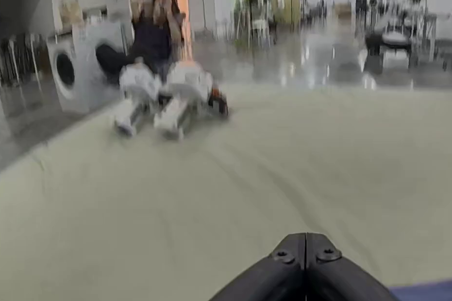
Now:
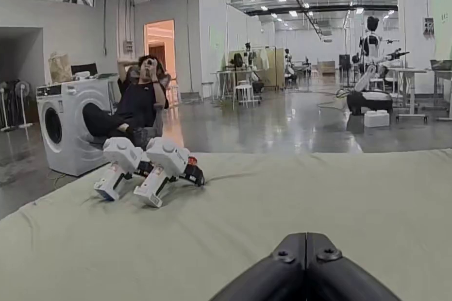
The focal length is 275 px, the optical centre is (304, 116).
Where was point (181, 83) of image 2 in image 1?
[195, 22]
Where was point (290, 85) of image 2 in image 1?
[305, 25]
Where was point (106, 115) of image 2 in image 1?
[119, 55]
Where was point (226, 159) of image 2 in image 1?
[246, 91]
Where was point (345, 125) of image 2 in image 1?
[362, 64]
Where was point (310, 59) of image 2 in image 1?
[326, 0]
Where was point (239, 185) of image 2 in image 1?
[266, 115]
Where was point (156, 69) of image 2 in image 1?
[170, 6]
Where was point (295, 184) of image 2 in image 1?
[327, 114]
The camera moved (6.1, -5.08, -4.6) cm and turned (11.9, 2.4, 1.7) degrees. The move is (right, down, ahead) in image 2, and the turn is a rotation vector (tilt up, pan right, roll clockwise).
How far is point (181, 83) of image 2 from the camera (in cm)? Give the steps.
In image 1: (195, 22)
Lens distortion: too large to triangulate
Depth by eye: about 659.8 cm
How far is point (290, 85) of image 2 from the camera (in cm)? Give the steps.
In image 1: (305, 25)
Lens distortion: small
Corrected for the turn = (305, 25) rotated by (-11.9, -2.4, -1.7) degrees = (292, 85)
Disparity in x = 292 - 290 = 2 px, too small to triangulate
Depth by eye: about 692.5 cm
